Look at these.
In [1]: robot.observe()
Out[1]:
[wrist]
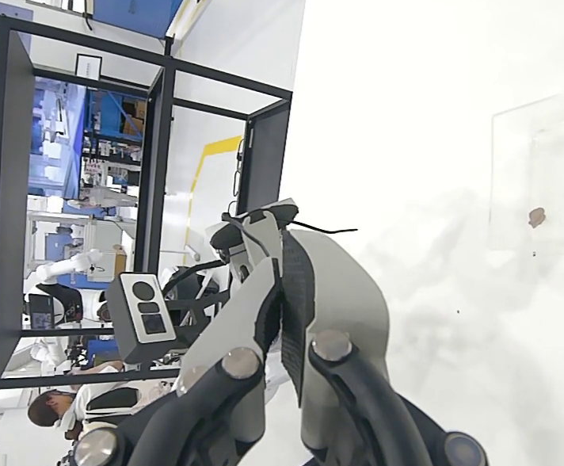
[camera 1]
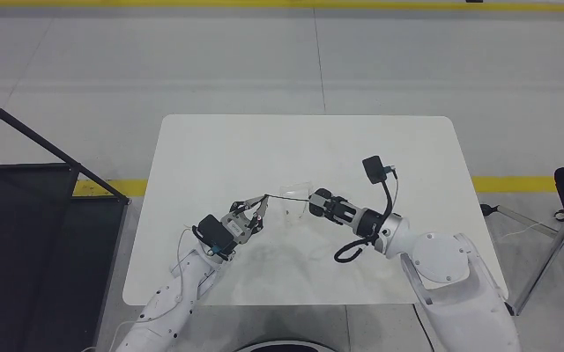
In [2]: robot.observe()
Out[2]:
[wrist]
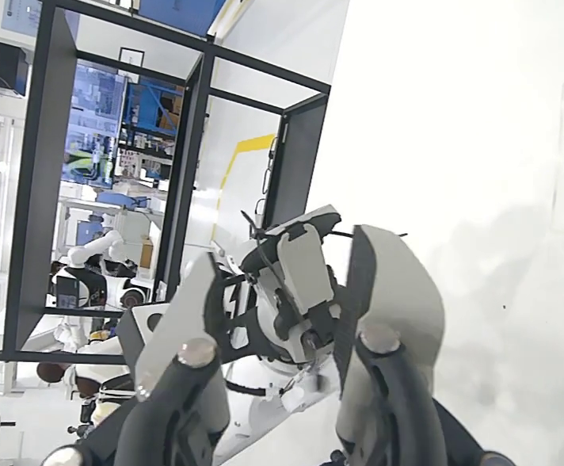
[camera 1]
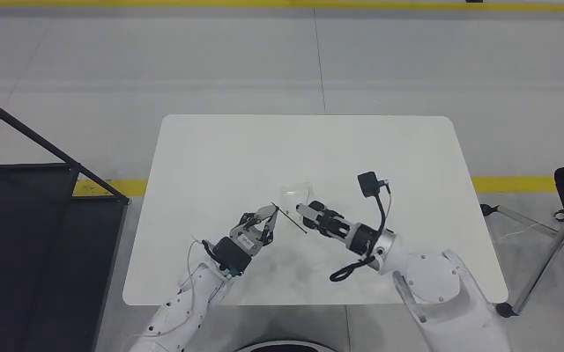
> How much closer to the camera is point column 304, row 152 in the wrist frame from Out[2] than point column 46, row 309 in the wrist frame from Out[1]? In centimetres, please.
90.7 cm
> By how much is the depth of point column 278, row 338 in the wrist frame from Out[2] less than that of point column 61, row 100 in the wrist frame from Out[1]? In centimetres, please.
368.3 cm
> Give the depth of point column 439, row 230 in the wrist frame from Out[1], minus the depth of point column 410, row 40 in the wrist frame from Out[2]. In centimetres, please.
-9.2 cm
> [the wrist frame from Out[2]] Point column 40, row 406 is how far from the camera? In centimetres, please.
437.9 cm
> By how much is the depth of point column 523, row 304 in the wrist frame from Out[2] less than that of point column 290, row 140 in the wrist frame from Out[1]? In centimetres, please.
34.4 cm
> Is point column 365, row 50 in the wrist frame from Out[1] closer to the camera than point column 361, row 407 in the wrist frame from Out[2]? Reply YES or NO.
NO
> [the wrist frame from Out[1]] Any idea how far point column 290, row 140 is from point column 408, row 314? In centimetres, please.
35.1 cm
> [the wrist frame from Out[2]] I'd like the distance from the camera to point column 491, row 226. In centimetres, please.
29.9 cm
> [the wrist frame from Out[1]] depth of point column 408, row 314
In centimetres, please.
36.1 cm
